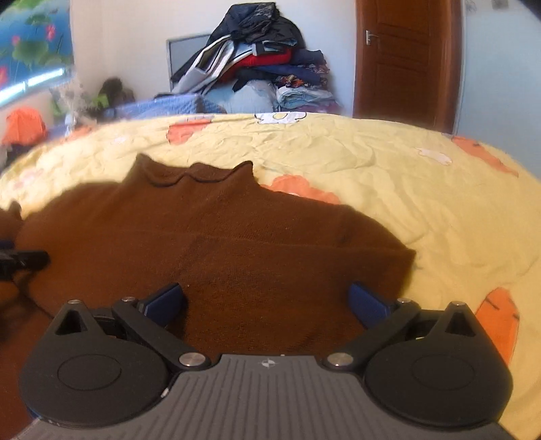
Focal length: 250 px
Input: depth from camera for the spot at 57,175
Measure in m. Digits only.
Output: 0.329
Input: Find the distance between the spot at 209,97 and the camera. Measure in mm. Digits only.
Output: 1529
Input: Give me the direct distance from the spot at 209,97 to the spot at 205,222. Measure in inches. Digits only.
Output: 64.8
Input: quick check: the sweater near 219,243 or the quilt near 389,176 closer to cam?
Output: sweater
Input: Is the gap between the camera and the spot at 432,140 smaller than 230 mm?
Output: No
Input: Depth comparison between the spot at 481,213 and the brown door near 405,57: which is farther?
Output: brown door near 405,57
